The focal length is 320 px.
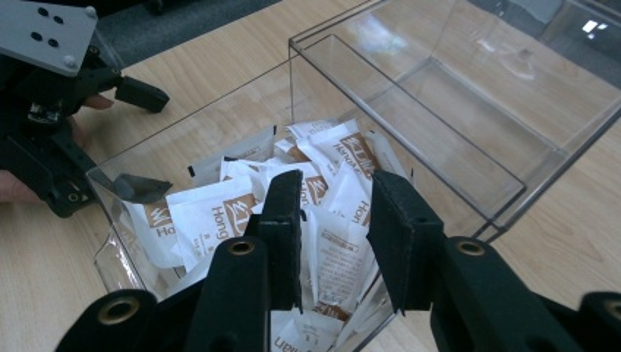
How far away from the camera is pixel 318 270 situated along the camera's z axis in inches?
6.37

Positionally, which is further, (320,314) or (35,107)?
(35,107)

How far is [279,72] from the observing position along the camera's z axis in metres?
0.194

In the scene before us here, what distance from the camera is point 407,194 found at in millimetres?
88

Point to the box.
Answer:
[441,110]

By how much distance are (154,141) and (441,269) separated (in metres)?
0.156

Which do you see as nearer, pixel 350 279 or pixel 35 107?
pixel 350 279

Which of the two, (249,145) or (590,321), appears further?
(249,145)

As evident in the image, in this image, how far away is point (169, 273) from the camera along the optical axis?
0.567ft

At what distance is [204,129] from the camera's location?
0.191 metres

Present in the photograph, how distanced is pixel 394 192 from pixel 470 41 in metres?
0.274

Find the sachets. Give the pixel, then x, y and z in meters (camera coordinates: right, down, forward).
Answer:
[221,213], at (-0.051, 0.022, 0.183)

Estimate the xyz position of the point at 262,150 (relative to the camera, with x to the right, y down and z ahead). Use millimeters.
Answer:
(-34, -18, 230)

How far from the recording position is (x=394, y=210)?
3.21 inches

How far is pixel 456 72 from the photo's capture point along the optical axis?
1.079 ft

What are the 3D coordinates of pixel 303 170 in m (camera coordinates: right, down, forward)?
(-0.004, -0.003, 0.203)

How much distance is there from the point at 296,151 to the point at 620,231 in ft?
0.860

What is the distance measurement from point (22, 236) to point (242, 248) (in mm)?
267

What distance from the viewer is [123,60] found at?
3.661ft
